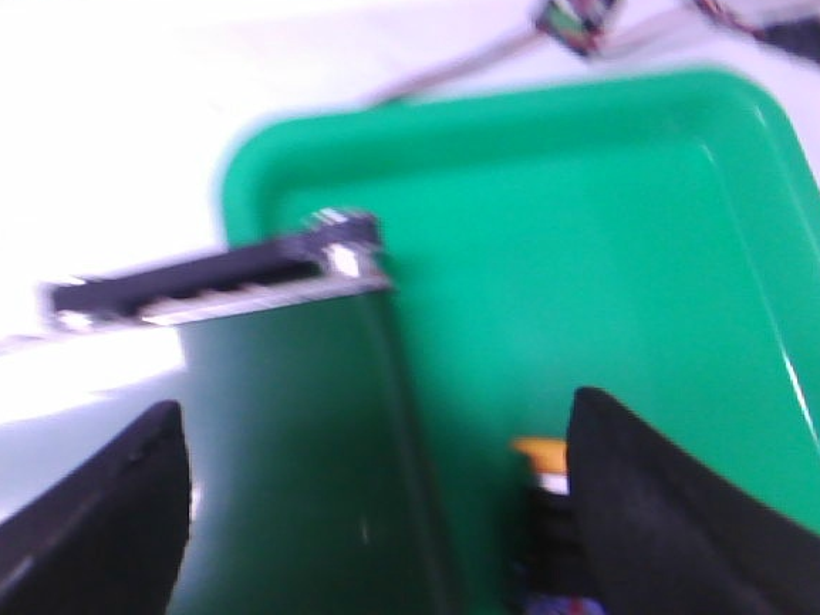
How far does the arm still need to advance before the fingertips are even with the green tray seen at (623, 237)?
About 215 millimetres.
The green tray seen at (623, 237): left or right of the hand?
Hmm, right.
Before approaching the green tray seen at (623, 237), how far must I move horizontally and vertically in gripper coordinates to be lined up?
Go 113 millimetres to the right and 36 millimetres down.
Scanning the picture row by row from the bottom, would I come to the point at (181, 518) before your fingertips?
Yes.
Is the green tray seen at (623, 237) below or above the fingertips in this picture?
The green tray seen at (623, 237) appears above the fingertips in the picture.
